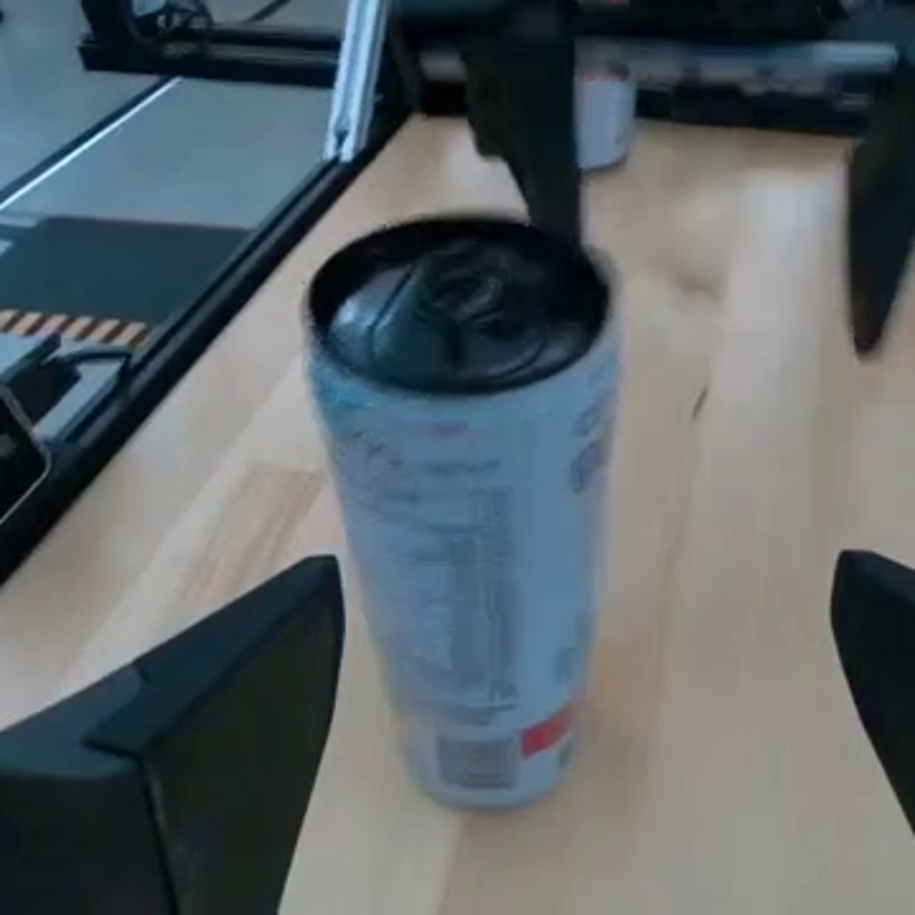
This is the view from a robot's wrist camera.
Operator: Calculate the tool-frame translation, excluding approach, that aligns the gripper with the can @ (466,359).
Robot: Left by 0.017m; up by 0.022m
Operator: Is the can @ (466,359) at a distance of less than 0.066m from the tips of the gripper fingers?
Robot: Yes
